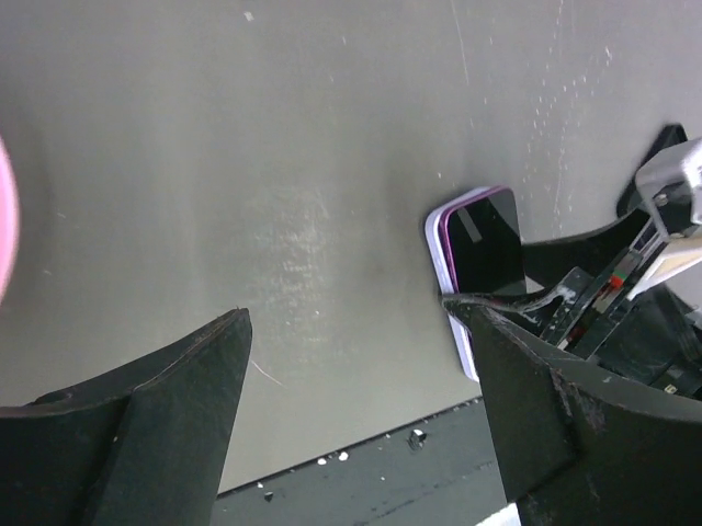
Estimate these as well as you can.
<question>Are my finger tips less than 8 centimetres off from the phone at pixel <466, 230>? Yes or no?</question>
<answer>No.</answer>
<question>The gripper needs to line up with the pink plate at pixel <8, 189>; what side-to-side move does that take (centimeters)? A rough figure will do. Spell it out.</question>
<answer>Fifteen centimetres left.</answer>
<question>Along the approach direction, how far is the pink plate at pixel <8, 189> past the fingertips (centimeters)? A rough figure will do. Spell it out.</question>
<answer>Five centimetres.</answer>
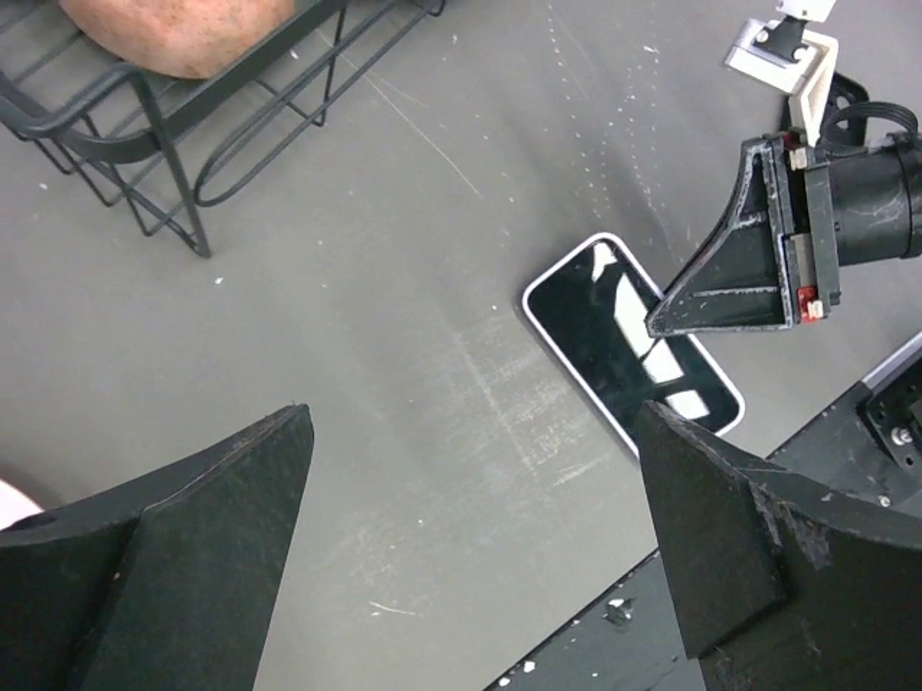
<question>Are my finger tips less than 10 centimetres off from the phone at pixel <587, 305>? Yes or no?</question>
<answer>No.</answer>
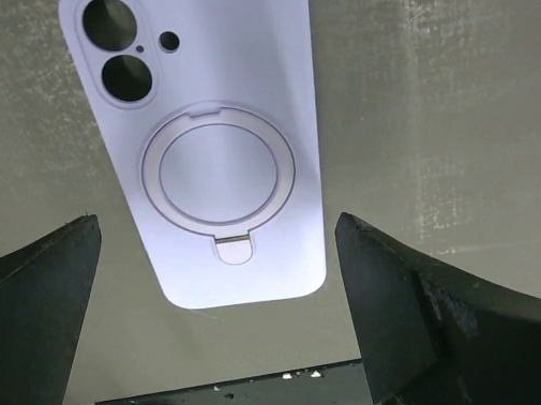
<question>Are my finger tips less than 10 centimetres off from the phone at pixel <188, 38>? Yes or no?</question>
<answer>Yes.</answer>
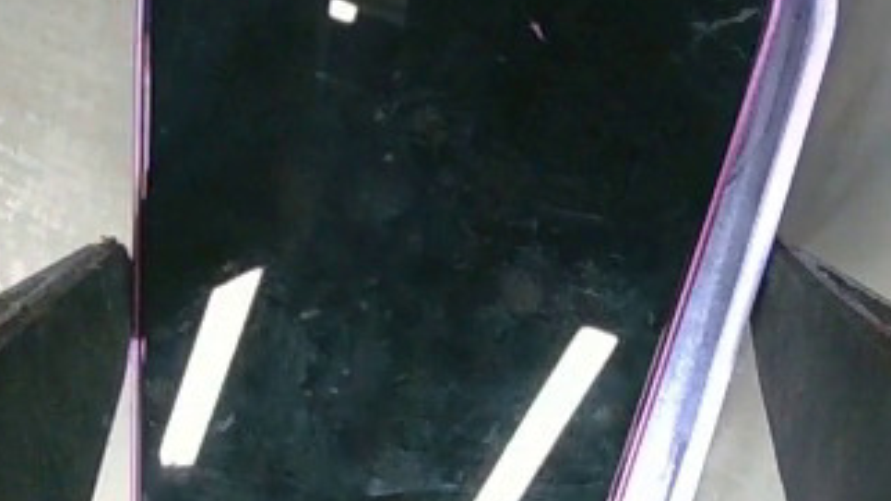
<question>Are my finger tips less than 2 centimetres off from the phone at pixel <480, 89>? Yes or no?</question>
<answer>No.</answer>
